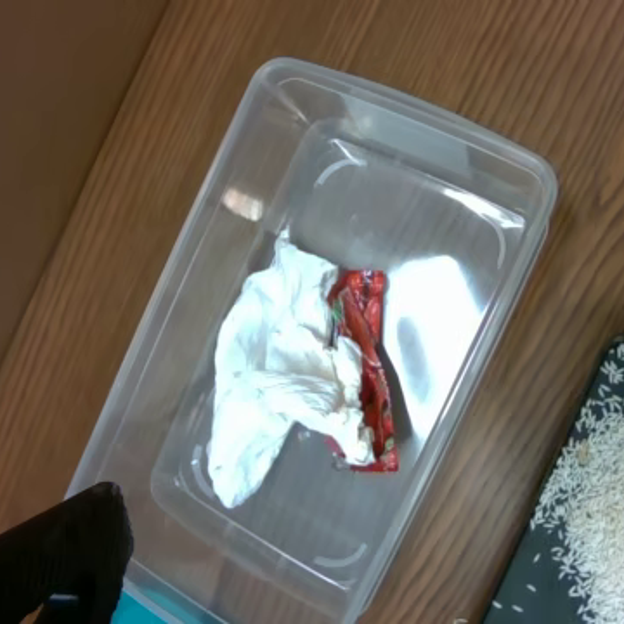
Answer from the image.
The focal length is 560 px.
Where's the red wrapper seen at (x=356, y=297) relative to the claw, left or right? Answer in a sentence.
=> From the hand's current position, the red wrapper seen at (x=356, y=297) is to the left.
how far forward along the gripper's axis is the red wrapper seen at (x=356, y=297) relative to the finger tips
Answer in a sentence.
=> The along-axis distance from the fingertips to the red wrapper seen at (x=356, y=297) works out to 28.5 cm.
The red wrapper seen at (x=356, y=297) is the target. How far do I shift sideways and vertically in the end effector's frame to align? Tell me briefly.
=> Go 2.9 cm left and 8.2 cm down.
